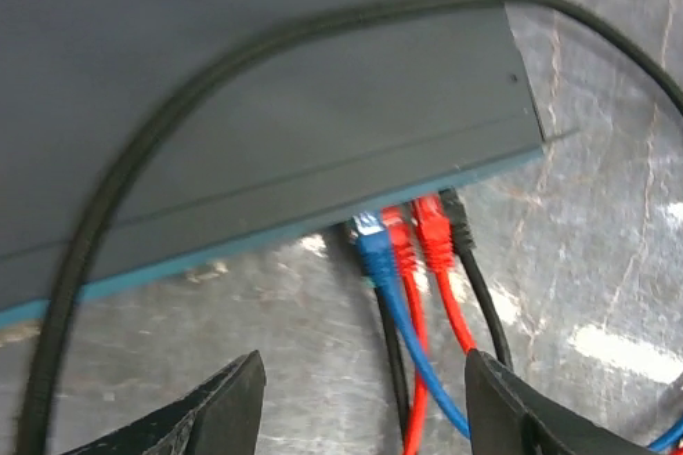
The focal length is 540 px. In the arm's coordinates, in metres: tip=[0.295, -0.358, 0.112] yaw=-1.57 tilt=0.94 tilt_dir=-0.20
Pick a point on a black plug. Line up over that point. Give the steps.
Black plug: pixel (455, 212)
Where the gripper would land: (306, 346)
Gap right in the image ≈ 0.063 m
Gap up in the image ≈ 0.060 m
Image right, in the arm's axes = (cos(yaw), sin(yaw)) = (cos(-1.57), sin(-1.57)) = (0.001, -1.000)
Image up, in the arm's axes = (-sin(yaw), cos(yaw)) = (1.000, 0.001)
Move = gap right × image right + gap up × image up = 0.063 × (0.001, -1.000) + 0.060 × (1.000, 0.001) = (0.060, -0.063) m
New position = tip + move = (0.295, -0.358) + (0.060, -0.063) = (0.355, -0.421) m
Distance to move = √(0.060² + (-0.063)²) = 0.087 m
Lined up to begin with (within 0.02 m)? 0.087 ≥ 0.02, so no
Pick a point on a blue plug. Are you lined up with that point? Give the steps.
Blue plug: pixel (372, 248)
Where the gripper would land: (306, 346)
Gap right in the image ≈ 0.023 m
Gap up in the image ≈ 0.042 m
Image right, in the arm's axes = (cos(yaw), sin(yaw)) = (cos(-1.57), sin(-1.57)) = (0.001, -1.000)
Image up, in the arm's axes = (-sin(yaw), cos(yaw)) = (1.000, 0.001)
Move = gap right × image right + gap up × image up = 0.023 × (0.001, -1.000) + 0.042 × (1.000, 0.001) = (0.042, -0.023) m
New position = tip + move = (0.295, -0.358) + (0.042, -0.023) = (0.337, -0.381) m
Distance to move = √(0.042² + (-0.023)²) = 0.048 m
Lined up (within 0.02 m)? 0.048 ≥ 0.02, so no
